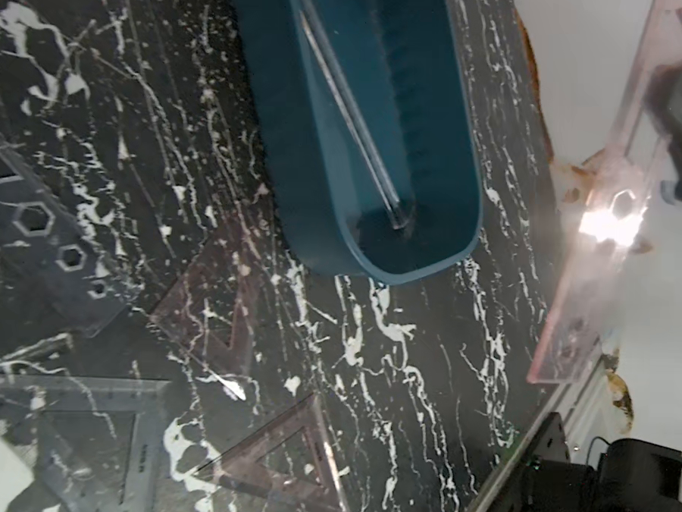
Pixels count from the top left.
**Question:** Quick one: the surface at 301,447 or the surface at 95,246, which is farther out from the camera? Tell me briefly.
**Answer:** I think the surface at 301,447.

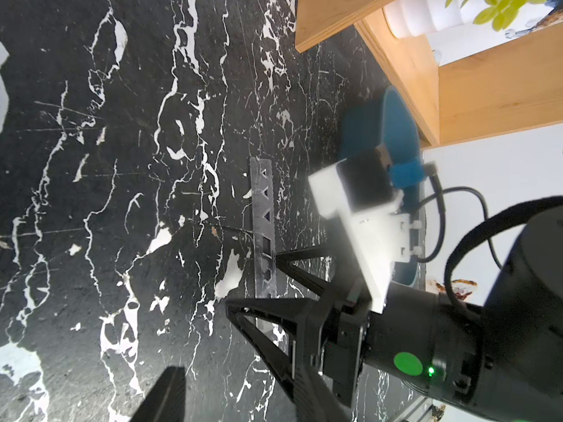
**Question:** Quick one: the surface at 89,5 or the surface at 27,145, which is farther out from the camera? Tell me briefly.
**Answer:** I think the surface at 89,5.

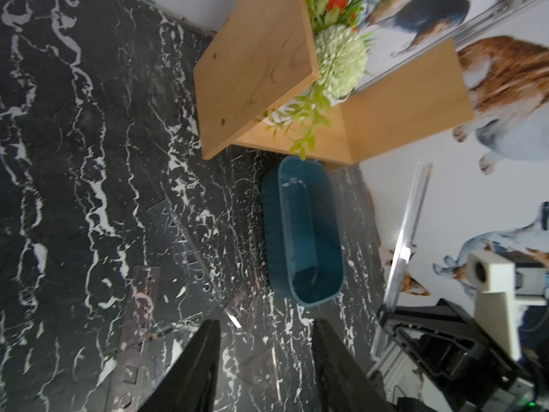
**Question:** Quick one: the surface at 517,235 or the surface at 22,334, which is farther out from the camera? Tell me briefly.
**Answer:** I think the surface at 517,235.

